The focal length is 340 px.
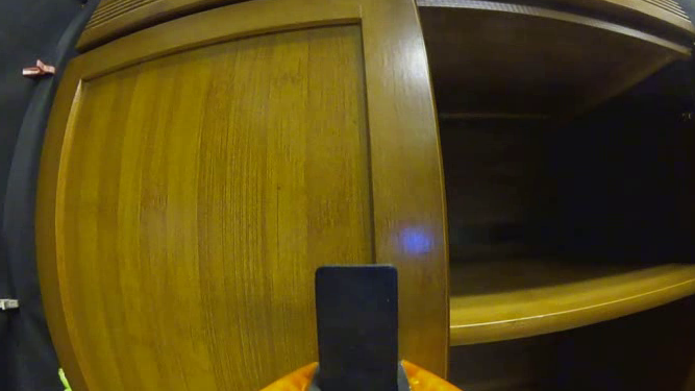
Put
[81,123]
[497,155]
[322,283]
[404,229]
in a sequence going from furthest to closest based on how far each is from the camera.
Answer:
1. [497,155]
2. [81,123]
3. [404,229]
4. [322,283]

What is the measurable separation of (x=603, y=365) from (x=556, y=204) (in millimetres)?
316

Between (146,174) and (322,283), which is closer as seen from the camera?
(322,283)

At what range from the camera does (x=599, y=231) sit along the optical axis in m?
0.361

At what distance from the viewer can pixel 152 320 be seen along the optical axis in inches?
6.40

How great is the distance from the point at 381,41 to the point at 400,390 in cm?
19.4

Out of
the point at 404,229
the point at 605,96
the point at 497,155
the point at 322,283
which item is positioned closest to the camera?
the point at 322,283

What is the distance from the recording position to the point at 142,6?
0.194 metres

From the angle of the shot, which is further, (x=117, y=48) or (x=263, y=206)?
(x=117, y=48)

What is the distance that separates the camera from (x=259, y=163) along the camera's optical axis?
0.169 metres

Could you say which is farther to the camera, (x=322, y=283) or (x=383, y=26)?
(x=383, y=26)

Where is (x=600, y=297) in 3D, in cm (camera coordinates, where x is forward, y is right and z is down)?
(16.1, 16.5, 7.4)

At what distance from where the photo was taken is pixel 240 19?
0.181 metres

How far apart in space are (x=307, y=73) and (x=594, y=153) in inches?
16.39

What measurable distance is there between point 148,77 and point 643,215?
1.594 feet

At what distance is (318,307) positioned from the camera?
0.385 feet

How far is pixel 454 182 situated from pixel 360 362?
18.29 inches

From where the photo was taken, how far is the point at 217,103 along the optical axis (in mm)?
175

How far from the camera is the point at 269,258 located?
6.39 inches

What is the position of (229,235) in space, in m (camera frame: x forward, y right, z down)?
(0.165, -0.062, 0.023)

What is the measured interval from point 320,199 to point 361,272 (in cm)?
5.7

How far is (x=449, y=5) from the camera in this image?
18.4cm

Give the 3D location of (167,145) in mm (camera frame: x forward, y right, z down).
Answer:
(175, -106, -34)
